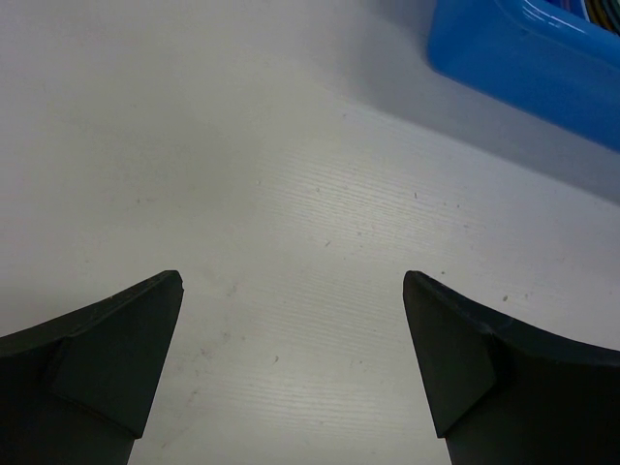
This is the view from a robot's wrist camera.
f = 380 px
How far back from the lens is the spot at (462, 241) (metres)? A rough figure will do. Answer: 0.34
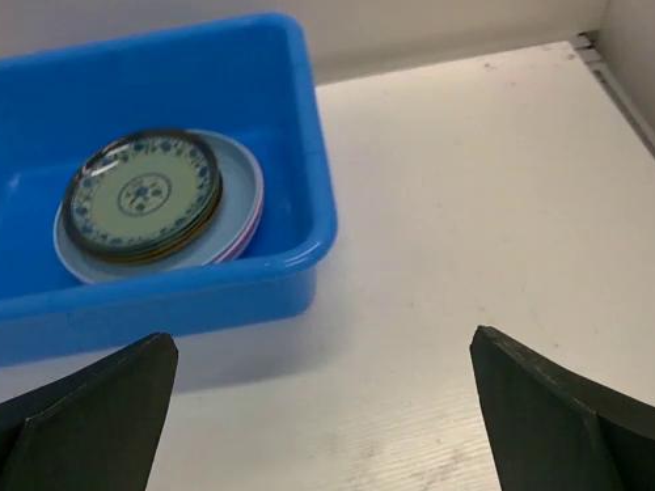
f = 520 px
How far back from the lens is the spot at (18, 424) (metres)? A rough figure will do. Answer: 0.08
